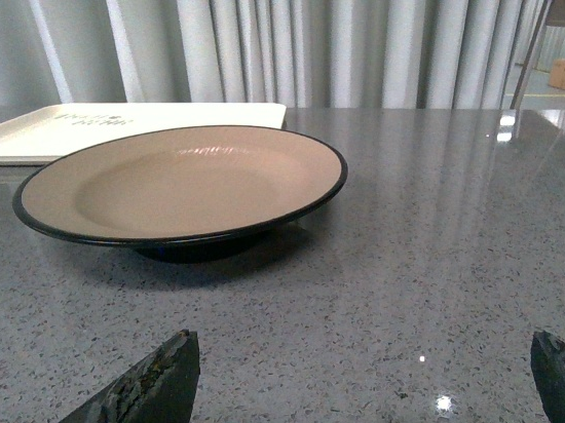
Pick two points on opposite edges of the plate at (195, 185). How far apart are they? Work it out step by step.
Actual size ≈ 21.4 cm
Edge pixels: (13, 208), (346, 166)
Size in pixels = √((346 − 13)² + (208 − 166)²) = 336 px
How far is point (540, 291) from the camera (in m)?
0.25
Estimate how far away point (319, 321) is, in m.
0.23
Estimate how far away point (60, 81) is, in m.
0.69
